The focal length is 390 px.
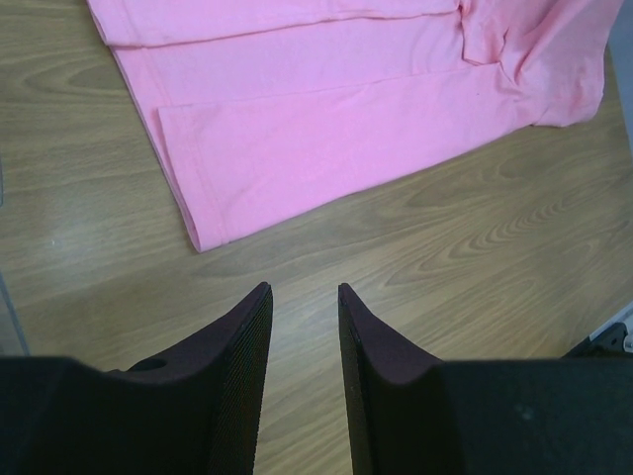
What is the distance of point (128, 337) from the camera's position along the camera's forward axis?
0.259 meters

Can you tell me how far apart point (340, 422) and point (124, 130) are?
28.9 centimetres

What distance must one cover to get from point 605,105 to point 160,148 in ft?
2.293

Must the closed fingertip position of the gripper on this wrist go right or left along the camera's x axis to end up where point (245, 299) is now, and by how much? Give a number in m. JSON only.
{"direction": "left", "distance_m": 0.018}

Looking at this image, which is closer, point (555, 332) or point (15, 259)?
point (15, 259)

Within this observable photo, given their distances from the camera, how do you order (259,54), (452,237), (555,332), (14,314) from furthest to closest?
(555,332) > (452,237) > (259,54) > (14,314)

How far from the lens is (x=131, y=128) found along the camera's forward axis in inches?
10.58

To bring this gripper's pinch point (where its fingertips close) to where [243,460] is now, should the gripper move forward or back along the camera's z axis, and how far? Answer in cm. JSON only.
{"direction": "back", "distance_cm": 6.2}

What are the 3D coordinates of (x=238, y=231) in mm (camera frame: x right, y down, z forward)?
(-61, -9, 296)

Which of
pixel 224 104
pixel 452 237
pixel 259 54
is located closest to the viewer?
pixel 224 104

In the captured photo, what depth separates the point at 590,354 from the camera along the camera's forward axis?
0.533 metres

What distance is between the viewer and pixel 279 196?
0.316 meters

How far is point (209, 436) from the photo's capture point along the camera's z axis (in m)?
0.063

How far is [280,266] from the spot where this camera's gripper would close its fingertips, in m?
0.171

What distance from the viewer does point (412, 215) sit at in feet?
1.300

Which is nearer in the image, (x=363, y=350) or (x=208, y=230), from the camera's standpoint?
(x=363, y=350)

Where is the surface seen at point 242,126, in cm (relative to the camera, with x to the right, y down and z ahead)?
(-6.1, -9.3, 30.8)

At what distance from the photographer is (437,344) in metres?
0.400

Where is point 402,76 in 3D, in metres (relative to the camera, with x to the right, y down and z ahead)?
(0.085, -0.172, 0.398)

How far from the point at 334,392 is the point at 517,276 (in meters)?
0.286

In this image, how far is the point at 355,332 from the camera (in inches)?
3.72

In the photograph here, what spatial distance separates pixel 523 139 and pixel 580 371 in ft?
1.809

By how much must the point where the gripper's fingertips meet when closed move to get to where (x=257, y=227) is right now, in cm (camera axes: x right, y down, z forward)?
(-4.3, -2.9, 15.4)

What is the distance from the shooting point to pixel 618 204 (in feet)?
2.049

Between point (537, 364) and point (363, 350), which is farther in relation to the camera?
point (363, 350)

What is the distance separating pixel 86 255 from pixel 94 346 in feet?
0.194

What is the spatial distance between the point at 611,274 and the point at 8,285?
74.0cm
